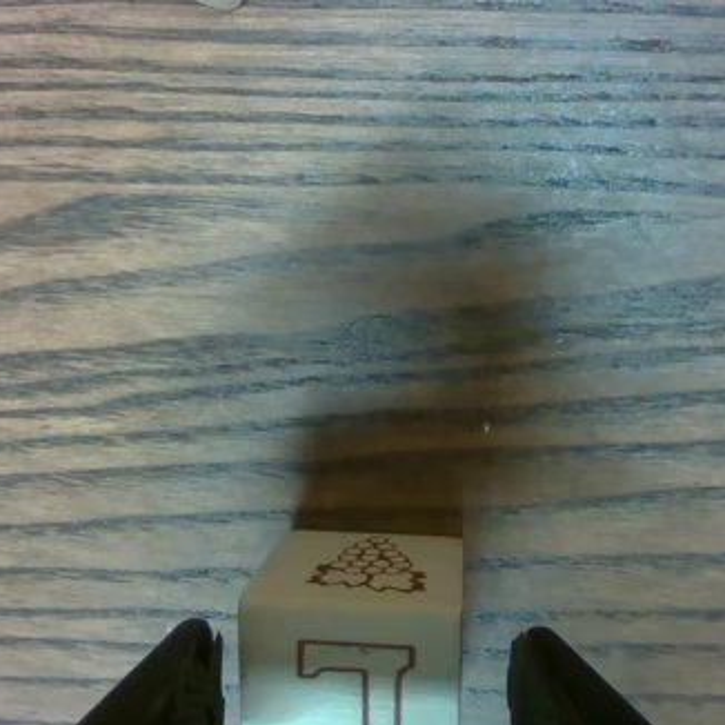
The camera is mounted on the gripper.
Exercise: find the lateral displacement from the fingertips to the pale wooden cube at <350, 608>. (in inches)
0.2 in to the left
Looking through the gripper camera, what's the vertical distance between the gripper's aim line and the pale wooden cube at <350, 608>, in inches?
0.2 in up
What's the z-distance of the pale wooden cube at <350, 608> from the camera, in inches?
3.8 in
